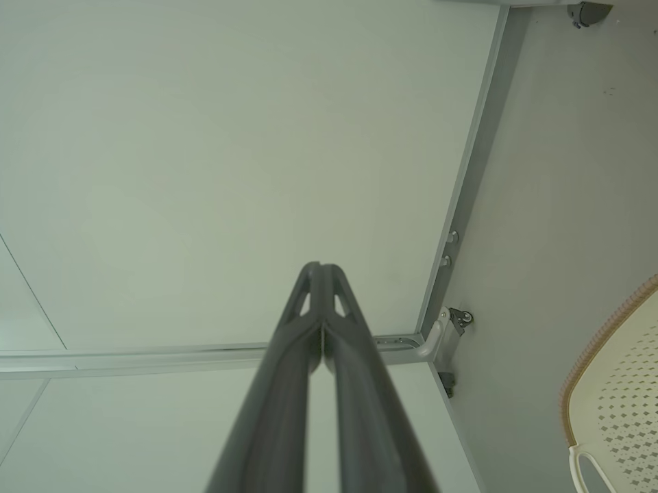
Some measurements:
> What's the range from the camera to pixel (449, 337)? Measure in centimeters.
approx. 105.5 cm
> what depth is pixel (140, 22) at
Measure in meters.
approx. 0.596 m
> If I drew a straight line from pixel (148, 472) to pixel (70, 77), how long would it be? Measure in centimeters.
approx. 88.9 cm
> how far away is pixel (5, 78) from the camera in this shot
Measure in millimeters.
approx. 607 mm
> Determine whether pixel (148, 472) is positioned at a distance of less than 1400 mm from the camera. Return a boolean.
true
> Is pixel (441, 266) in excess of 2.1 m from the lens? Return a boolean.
false
